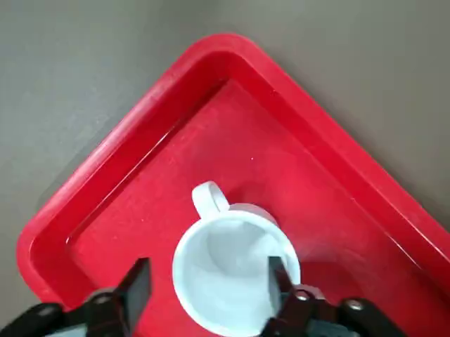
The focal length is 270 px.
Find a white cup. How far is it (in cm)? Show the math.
Position in the image: (235, 269)
Endpoints: (198, 324), (261, 210)
Size in the image = √((261 − 198)² + (324 − 210)²) = 130 px
Actual size ≈ 9.2 cm
Depth = focal length × actual size / size in the image = 270 × 9.2 / 130 = 19.1 cm
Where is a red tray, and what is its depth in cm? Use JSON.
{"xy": [127, 182], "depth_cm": 24.0}
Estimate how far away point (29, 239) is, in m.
0.224
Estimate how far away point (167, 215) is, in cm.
23.7
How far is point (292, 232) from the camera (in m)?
0.223
